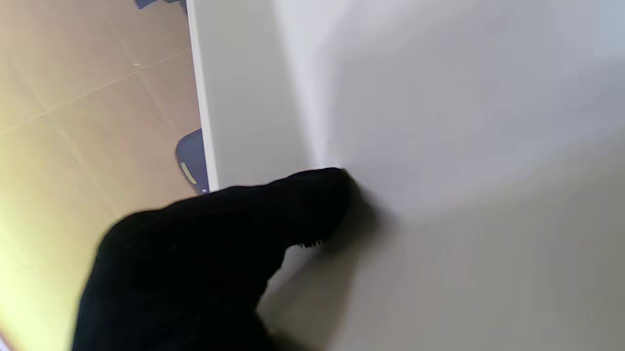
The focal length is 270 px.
what is distance of the spot at pixel x=80, y=58 to the camera Answer: 269 millimeters
Give me the range from the camera to the spot at pixel x=134, y=123. Answer: 288 millimeters
If I'm looking through this camera, how far away is the spot at pixel x=136, y=99? Answer: 287 millimeters
does the spot at pixel x=31, y=108 exceed 400 millimeters in distance from the camera Answer: No
How far into the scene is the spot at pixel x=129, y=165, counting from the camera? Answer: 291 millimeters
Distance between the spot at pixel x=136, y=99 and the spot at pixel x=129, y=165 please Answer: 72 millimeters
depth of the spot at pixel x=72, y=200 Answer: 278 millimeters
